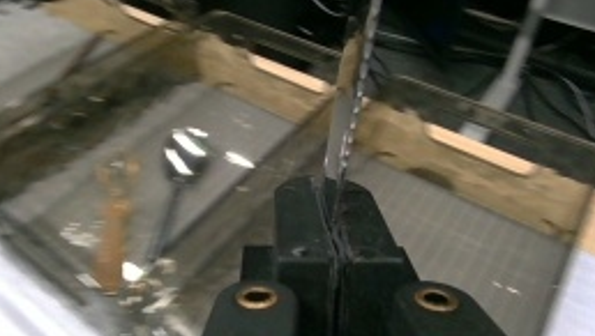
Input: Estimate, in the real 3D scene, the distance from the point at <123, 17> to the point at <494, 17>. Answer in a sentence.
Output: The segment joining the point at <123, 17> and the point at <494, 17> has a length of 70 in.
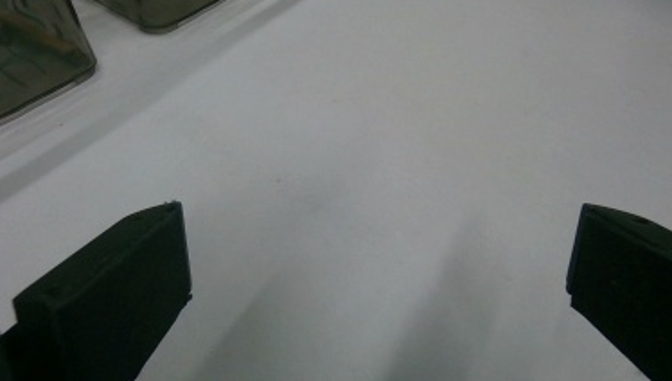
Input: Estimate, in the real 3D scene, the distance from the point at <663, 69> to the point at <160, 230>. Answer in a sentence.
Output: The segment joining the point at <663, 69> and the point at <160, 230> has a length of 11 in.
